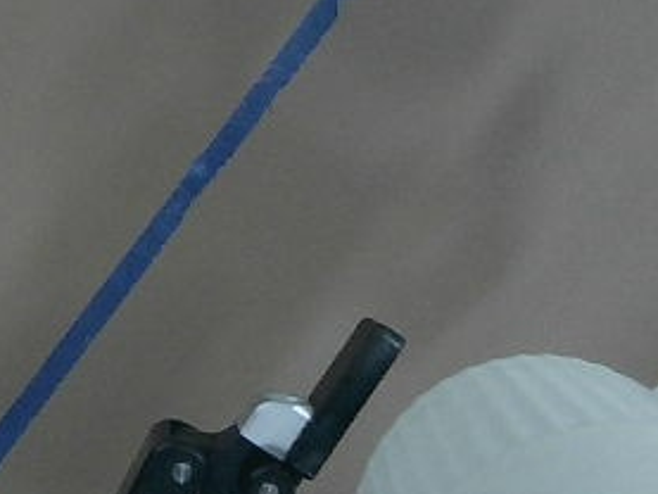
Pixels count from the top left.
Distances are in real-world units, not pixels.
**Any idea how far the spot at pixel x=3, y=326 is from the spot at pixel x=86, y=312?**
roughly 1.3 in

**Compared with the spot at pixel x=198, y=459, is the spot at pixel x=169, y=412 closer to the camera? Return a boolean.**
false

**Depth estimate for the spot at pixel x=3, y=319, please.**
roughly 16.6 in

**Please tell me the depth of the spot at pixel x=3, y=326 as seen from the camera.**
roughly 16.7 in

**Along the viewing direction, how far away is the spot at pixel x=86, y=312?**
roughly 16.6 in

